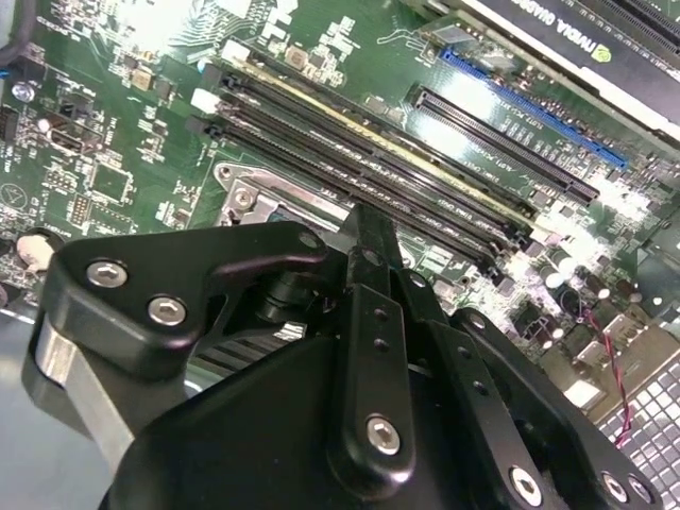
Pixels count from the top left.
How far back from the lens is point <576, 355>?
(A) 163 cm
(B) 21 cm
(C) 42 cm
(D) 83 cm
(B) 21 cm
I need to know: is point <100, 139> nearer the camera than point <104, 424> is?
(A) Yes
(B) No
(B) No
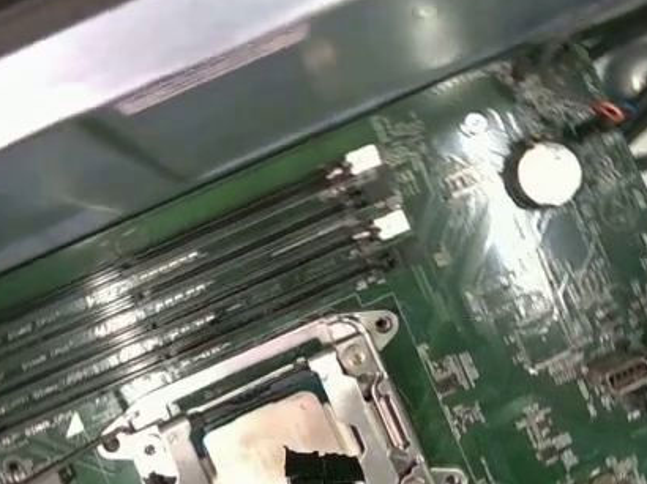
How far back from the lens is point <504, 350>?
(A) 44 cm
(B) 95 cm
(C) 21 cm
(C) 21 cm
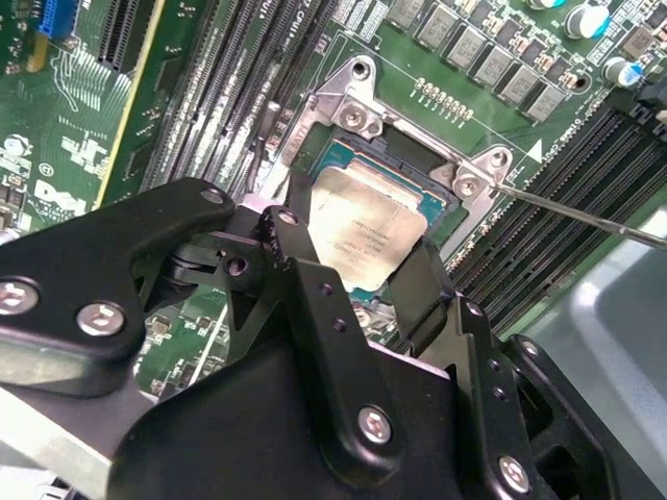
How far back from the lens is point <96, 179>?
(A) 15 cm
(B) 7 cm
(C) 32 cm
(D) 68 cm
(A) 15 cm
